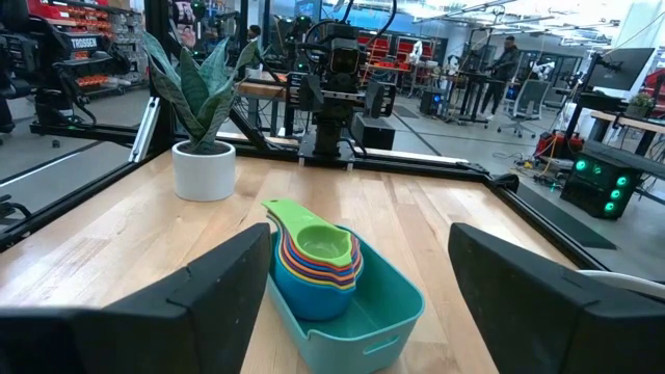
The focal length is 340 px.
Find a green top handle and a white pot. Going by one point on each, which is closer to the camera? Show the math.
Green top handle: at (322, 240), depth ≈ 32.1 cm
White pot: at (204, 172), depth ≈ 50.2 cm
Comparison: 32.1 < 50.2
Closer: green top handle
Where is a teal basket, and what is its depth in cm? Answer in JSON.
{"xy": [351, 344], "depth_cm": 22.6}
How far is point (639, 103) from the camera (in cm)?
303.7
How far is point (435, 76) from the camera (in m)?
4.91
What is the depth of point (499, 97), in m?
4.88
